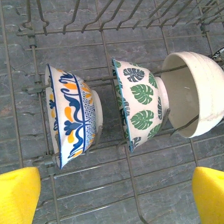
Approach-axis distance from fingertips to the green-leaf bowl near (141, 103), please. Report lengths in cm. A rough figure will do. 11
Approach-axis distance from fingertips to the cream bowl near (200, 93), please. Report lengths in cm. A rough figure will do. 12
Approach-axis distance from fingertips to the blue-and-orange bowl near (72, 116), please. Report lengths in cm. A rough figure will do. 9
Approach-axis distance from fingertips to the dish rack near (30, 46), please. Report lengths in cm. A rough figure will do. 22
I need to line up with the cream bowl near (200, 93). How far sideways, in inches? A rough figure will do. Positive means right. 4
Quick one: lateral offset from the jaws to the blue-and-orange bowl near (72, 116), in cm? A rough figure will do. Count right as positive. -4
